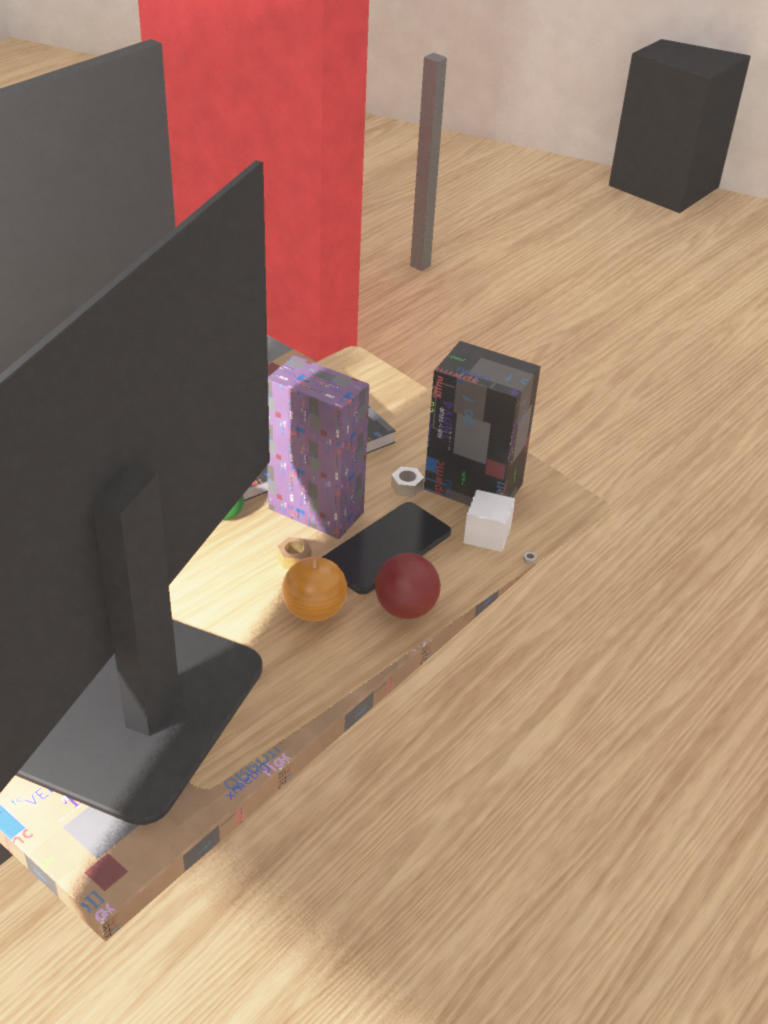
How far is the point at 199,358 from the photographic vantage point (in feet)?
3.432

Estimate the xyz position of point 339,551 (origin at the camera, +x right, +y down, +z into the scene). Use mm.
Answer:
(-48, 42, 1315)

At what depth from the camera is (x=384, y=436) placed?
1.459 m

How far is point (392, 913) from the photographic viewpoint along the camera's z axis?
2017 mm

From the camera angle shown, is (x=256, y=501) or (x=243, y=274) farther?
(x=256, y=501)

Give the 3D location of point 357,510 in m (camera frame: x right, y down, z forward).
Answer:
(-0.029, -0.002, 1.356)

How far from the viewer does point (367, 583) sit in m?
1.280

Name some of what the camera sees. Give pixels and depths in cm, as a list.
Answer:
- monitor [100,521]: 95.4 cm
- ball [407,586]: 121.1 cm

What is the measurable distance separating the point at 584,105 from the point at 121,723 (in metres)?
3.442

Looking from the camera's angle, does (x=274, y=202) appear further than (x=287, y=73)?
Yes

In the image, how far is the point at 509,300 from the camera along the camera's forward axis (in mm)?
3474

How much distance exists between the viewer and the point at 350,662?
1208mm

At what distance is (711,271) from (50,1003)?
8.980ft

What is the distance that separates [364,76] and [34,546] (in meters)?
2.030

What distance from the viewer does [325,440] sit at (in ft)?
4.142

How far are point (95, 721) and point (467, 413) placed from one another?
50.0 centimetres

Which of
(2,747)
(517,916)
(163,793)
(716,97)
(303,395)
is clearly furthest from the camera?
(716,97)

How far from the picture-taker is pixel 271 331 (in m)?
3.093
